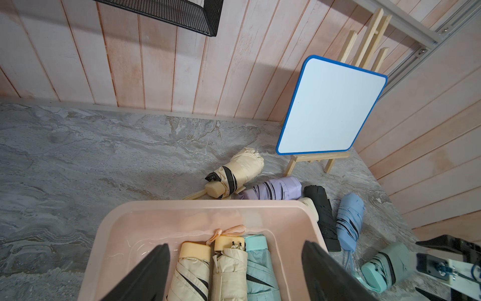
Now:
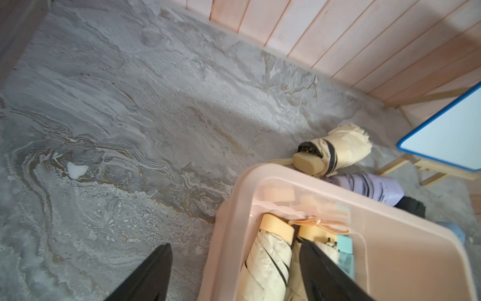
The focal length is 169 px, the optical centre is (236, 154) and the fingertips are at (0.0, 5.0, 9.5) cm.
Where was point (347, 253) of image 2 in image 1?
[262, 249]
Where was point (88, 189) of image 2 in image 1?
out of view
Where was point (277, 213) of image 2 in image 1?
[192, 239]
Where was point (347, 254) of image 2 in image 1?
[263, 250]
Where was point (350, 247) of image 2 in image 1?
[264, 244]
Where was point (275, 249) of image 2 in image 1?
[190, 270]
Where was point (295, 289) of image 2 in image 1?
[216, 300]
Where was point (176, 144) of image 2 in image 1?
[90, 214]
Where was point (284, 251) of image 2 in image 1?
[200, 268]
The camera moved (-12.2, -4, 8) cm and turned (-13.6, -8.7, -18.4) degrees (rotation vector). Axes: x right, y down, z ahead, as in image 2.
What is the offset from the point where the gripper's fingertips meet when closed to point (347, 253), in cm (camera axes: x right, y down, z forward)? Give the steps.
In image 1: (262, 249)
Lens distortion: small
Corrected for the turn = (262, 249) rotated by (13.6, 8.7, 18.4) degrees = (261, 210)
Disparity in x = 261 − 347 = -86 px
Pixels from centre = 261 − 236 = 25 px
Depth = (focal length × move right − pixels from centre × move ahead) ÷ disparity = (169 × (-12.2) − 25 × 8) ÷ (-86) = (-2061.8 − 200) ÷ (-86) = -2261.8 ÷ (-86) = 26.3 cm
Right of the camera ≈ 17.5 cm
Down from the camera ≈ 14.6 cm
Offset = (right, down, depth) − fingertips = (17.5, 14.6, 26.3) − (0.0, 5.0, 9.5) = (17.5, 9.6, 16.8) cm
If I closed now, would that point be between the fingertips? no
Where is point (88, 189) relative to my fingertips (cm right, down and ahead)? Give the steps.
In image 1: out of view, so can't triangulate
Estimated depth ≈ 20.2 cm
Right of the camera ≈ -17.8 cm
Down from the camera ≈ 4.0 cm
Offset = (right, down, depth) − fingertips = (-17.8, 4.0, 20.2) − (0.0, 5.0, 9.5) = (-17.8, -1.0, 10.7) cm
If I closed now, would that point be between the fingertips? no
